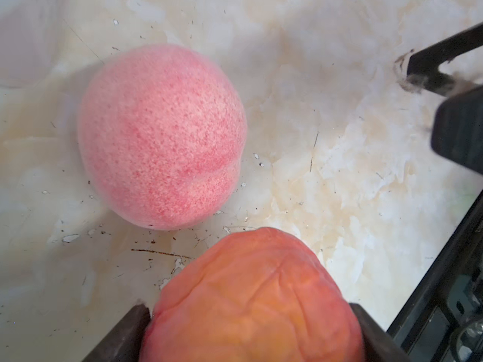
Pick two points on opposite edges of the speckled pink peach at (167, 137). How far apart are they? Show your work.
Physical span ≈ 6.7 cm
Edge pixels: (78, 121), (241, 151)
Apparent span = √((241 - 78)² + (151 - 121)²) = 166 px
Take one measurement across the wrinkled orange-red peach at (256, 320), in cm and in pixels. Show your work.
Physical span ≈ 6.0 cm
Edge pixels: (152, 320), (357, 320)
Apparent span = 357 - 152 = 205 px
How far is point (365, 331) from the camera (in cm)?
7.9
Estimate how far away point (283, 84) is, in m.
0.21
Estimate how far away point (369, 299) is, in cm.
20.3
